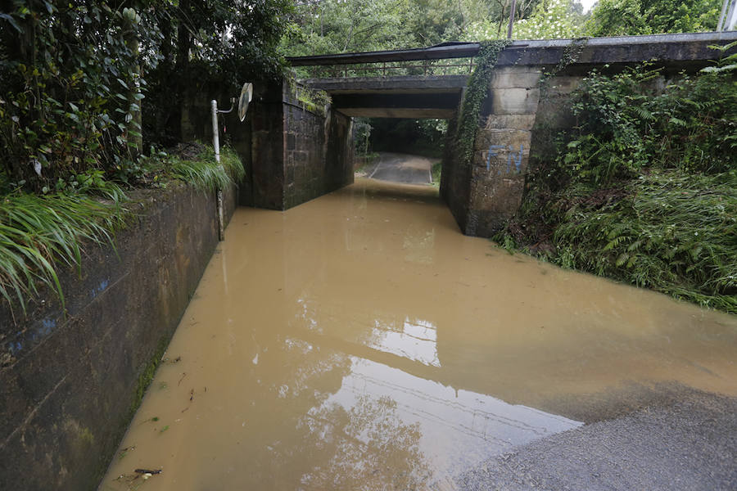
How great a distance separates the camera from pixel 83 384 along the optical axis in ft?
4.45

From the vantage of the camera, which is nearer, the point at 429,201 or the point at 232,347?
the point at 232,347

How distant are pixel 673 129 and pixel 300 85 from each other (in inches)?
268

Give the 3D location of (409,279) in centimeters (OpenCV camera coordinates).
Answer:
(49, 41, 398)

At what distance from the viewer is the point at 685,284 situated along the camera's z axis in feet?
12.0

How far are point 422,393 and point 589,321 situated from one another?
2.00 meters

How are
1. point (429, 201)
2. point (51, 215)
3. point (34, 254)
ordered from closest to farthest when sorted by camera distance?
point (34, 254) → point (51, 215) → point (429, 201)

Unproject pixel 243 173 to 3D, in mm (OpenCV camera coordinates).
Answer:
(-2585, -1483, 6883)

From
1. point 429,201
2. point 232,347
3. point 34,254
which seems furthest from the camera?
point 429,201

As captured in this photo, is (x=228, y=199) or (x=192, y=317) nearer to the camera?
(x=192, y=317)

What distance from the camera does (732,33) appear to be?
4.48m

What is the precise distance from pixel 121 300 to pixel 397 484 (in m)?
1.64

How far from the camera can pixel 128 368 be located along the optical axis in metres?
1.76

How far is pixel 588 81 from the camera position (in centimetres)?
499

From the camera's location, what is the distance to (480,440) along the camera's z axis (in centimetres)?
175

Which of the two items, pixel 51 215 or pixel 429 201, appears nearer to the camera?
pixel 51 215

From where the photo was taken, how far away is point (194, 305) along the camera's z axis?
308cm

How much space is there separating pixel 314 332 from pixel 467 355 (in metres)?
1.23

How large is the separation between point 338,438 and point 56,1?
2.83m

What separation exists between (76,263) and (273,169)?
6.08 metres

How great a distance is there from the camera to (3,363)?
0.97 m

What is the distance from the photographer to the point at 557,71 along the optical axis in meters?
5.09

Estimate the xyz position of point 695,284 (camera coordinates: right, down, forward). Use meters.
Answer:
(3.54, 0.42, 3.60)
